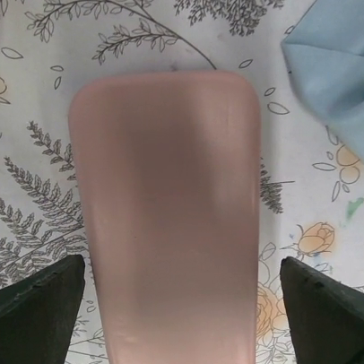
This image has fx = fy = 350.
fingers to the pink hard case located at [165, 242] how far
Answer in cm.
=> 1.7 cm.
